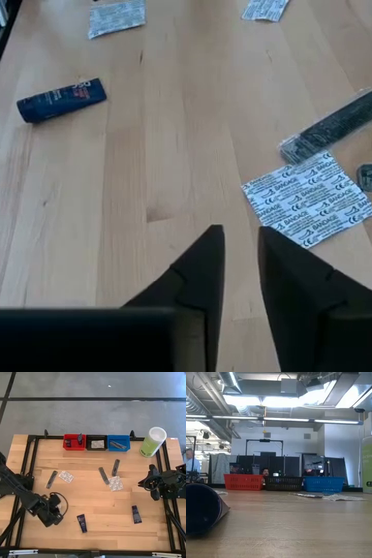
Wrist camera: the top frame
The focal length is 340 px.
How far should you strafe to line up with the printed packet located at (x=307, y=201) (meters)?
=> 0.074 right
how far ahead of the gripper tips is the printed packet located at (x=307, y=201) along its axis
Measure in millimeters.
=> 179
